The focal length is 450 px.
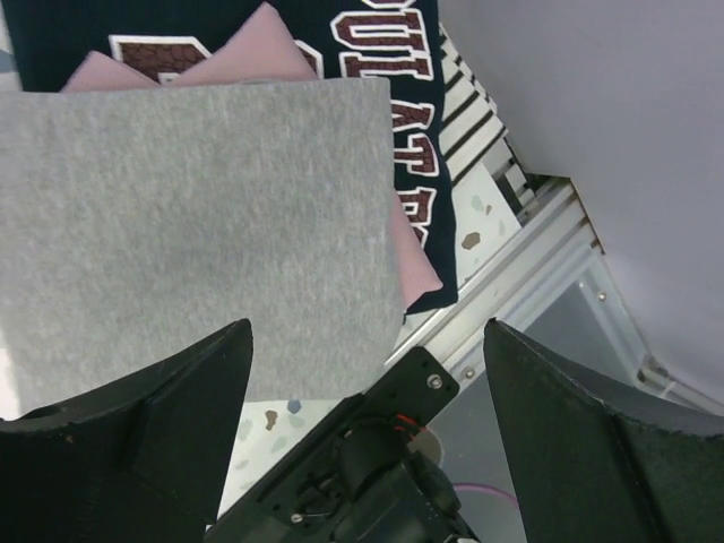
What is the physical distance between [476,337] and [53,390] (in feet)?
1.077

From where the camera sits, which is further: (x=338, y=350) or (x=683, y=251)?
(x=683, y=251)

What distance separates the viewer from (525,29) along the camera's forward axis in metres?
0.296

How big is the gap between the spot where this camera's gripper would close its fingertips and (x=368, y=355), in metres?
0.156

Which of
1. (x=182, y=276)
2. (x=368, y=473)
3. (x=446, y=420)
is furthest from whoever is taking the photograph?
(x=446, y=420)

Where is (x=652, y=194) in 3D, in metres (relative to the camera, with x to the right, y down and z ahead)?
(0.207, -0.062, 0.324)

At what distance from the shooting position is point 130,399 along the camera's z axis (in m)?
0.081

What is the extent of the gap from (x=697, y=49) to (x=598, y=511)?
0.243m

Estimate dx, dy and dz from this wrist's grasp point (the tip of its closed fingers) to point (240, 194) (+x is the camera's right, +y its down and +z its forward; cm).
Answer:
(-7.2, -6.5, 10.0)

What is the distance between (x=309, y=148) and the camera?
0.252m

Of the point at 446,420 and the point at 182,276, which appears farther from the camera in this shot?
the point at 446,420

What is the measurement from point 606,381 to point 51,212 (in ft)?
0.851

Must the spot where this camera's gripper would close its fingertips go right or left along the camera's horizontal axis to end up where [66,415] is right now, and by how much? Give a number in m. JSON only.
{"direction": "left", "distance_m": 0.048}

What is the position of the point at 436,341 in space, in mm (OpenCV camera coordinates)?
(59, 57, 404)

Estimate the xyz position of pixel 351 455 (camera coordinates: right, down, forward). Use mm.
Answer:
(-16, 144, 361)

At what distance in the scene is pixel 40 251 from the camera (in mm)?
234

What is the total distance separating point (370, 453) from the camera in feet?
1.179

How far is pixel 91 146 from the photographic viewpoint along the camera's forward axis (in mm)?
220

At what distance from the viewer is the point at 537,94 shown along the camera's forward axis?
0.338 m

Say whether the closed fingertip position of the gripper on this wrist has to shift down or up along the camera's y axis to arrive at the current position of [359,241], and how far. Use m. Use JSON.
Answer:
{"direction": "up", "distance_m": 0.040}

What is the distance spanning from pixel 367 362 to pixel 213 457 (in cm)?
19.6

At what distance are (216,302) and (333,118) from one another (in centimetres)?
12.6

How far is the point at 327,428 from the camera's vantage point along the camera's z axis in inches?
15.32

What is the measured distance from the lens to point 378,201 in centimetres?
27.1

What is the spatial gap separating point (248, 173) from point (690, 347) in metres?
0.449

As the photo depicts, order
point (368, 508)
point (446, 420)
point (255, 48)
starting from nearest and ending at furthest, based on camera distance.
point (255, 48) → point (368, 508) → point (446, 420)

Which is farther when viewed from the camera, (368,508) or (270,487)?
(270,487)
